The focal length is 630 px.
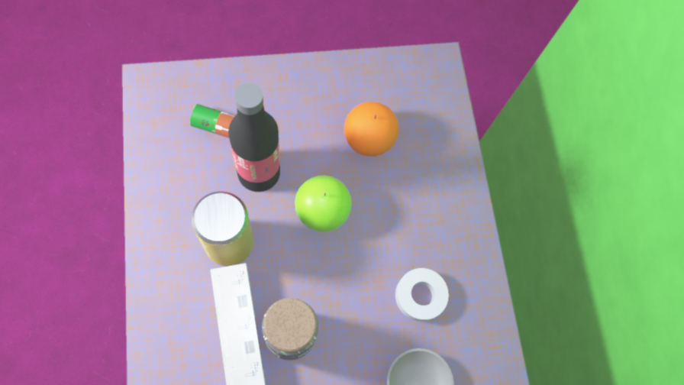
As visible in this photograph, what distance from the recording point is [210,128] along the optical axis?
882 mm

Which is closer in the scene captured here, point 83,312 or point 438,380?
point 438,380

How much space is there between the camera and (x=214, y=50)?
165.8 cm

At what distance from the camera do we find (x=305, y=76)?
94.6cm

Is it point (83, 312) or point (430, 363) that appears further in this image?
point (83, 312)

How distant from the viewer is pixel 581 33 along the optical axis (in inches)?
37.02

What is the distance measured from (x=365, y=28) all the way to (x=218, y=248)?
3.653 ft

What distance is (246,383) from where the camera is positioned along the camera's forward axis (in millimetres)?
762

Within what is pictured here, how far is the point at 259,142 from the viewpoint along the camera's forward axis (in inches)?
29.06

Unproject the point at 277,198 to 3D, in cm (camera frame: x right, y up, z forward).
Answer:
(-9.0, -0.9, 88.0)

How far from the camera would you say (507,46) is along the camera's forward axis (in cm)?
173.2

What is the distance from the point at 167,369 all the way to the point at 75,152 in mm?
915

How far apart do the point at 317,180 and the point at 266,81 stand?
0.203 metres

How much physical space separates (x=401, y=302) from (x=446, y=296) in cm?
6.1

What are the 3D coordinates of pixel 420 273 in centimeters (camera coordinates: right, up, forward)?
(10.4, -10.8, 84.2)

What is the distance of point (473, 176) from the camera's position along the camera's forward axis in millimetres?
914

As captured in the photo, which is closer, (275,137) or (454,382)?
(275,137)
